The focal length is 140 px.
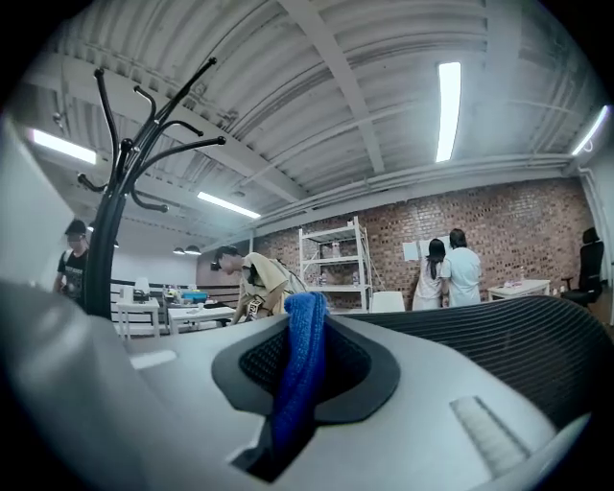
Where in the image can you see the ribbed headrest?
(498, 336)

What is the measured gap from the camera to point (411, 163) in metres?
2.004

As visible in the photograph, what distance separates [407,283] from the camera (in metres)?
2.006

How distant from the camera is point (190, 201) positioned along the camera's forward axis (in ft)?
8.852

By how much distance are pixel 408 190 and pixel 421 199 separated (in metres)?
0.286

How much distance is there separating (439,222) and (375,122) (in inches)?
70.27

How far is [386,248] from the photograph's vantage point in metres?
2.300

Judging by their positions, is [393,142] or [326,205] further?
[326,205]

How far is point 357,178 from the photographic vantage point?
2.619m

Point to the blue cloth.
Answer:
[299,375]

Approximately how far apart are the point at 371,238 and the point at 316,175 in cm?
155.1

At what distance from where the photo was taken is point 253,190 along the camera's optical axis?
280.7 centimetres

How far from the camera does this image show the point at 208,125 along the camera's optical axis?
128.7cm

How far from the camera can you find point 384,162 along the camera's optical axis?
2096mm

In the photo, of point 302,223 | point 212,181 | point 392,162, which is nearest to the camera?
point 392,162

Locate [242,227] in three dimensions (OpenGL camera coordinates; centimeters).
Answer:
(-198.8, 45.9, -404.9)

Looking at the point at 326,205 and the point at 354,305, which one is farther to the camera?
the point at 326,205

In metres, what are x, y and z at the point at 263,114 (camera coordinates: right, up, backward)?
(-0.557, 1.559, -1.366)

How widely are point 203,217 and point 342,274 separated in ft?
12.780
